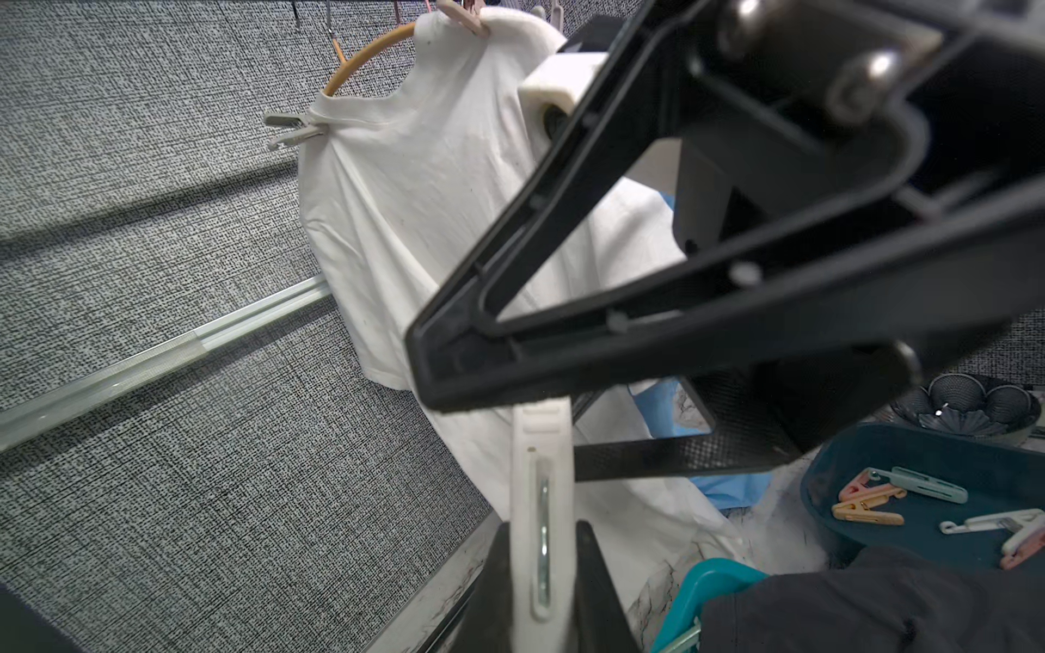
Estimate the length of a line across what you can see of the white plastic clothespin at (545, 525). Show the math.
Actual size ≈ 1.4 cm
Edges: (510, 525), (575, 525)
Size in the image = 575 - 510 = 65 px
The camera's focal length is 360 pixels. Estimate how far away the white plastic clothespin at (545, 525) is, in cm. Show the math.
Distance from the camera = focal length * actual size / size in the image = 360 * 1.4 / 65 = 7.8 cm
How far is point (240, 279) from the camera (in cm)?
48.7
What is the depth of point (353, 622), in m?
0.565
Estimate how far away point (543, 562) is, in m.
0.074
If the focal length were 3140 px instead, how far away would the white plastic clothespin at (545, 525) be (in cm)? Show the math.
Distance from the camera = focal length * actual size / size in the image = 3140 * 1.4 / 65 = 67.6 cm
